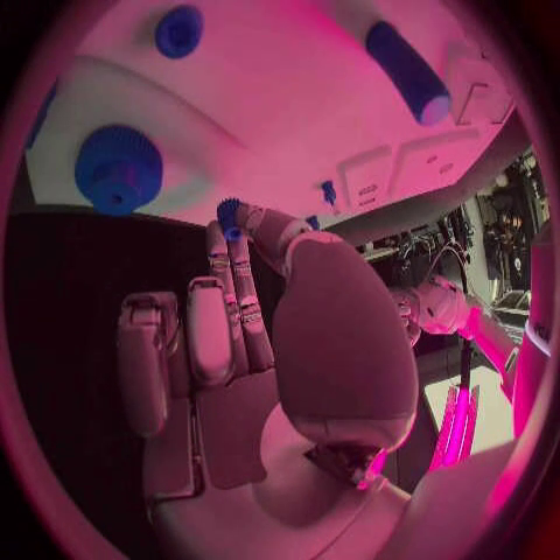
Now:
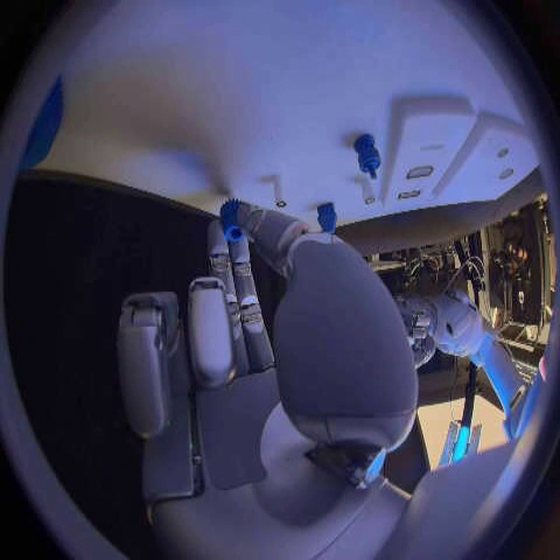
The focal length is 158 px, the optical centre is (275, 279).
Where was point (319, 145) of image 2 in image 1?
[300, 191]
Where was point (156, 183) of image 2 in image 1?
[201, 220]
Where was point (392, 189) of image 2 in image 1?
[353, 202]
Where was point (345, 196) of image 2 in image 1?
[323, 211]
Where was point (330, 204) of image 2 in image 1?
[315, 216]
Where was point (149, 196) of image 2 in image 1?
[193, 227]
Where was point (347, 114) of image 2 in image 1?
[313, 176]
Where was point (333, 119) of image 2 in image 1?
[306, 180]
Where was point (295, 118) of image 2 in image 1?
[286, 184]
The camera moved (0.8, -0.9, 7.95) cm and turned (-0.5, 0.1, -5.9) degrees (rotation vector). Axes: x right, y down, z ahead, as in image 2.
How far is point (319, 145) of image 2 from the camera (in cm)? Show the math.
Same point in image 1: (300, 191)
Lens distortion: too large to triangulate
Estimated depth ~ 8.3 cm
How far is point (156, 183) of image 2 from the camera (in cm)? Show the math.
Same point in image 1: (201, 220)
Lens distortion: too large to triangulate
Estimated depth ~ 9.1 cm
